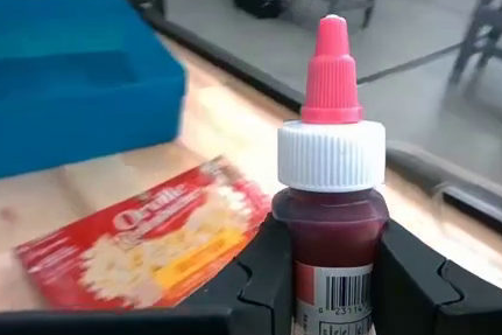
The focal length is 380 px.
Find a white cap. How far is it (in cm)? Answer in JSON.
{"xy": [331, 154], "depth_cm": 8.4}
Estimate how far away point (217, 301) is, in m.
0.06
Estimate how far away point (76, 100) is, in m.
0.28
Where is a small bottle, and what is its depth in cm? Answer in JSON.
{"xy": [331, 207], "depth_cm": 8.7}
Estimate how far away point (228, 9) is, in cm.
344.8
